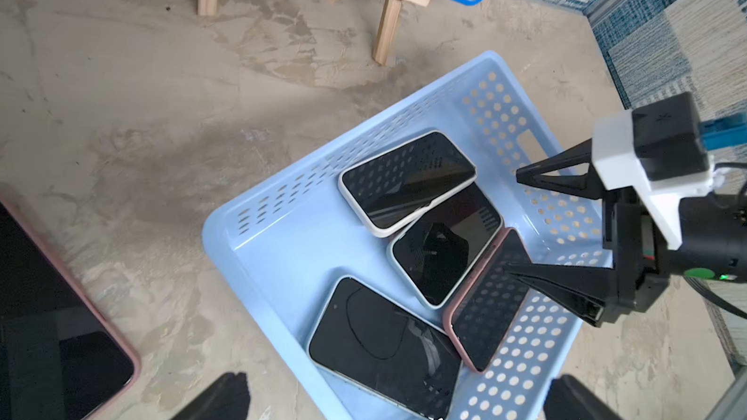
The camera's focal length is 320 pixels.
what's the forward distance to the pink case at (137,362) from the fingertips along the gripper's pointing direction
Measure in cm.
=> 7.9cm along the approach axis.
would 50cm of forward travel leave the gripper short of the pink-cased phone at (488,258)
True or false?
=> False
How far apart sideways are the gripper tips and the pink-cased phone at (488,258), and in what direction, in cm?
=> 9.3cm to the right, more or less.
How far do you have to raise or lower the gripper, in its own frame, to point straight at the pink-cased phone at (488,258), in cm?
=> Move the gripper 10.7cm down.
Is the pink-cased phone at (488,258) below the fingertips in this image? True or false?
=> False.
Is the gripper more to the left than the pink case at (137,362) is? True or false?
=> False
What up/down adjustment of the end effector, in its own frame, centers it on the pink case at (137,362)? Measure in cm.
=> Shift 8.8cm down.
